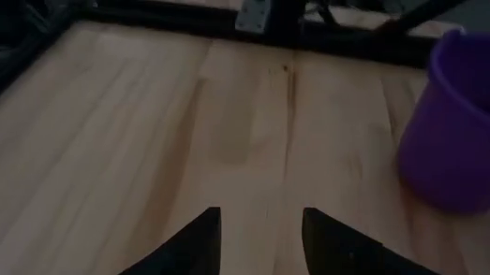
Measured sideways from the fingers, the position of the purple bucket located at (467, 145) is 180 millimetres right.
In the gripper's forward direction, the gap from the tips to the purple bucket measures 146 millimetres.
